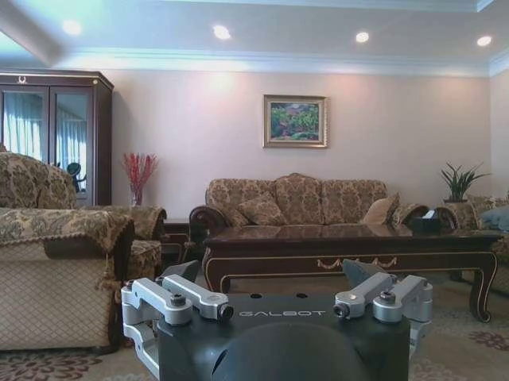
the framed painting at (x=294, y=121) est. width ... 81 cm
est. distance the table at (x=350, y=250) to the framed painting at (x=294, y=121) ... 247 cm
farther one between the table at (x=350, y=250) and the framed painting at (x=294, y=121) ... the framed painting
